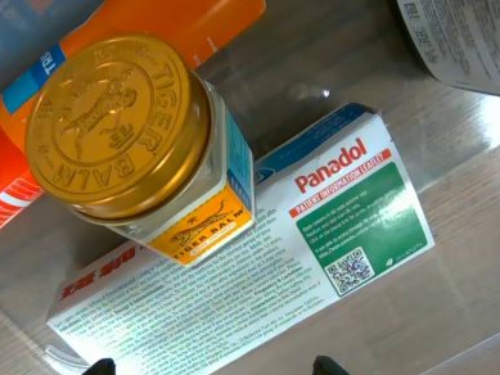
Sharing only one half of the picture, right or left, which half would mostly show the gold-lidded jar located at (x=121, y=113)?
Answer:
left
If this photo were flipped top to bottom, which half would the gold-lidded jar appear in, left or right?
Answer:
left
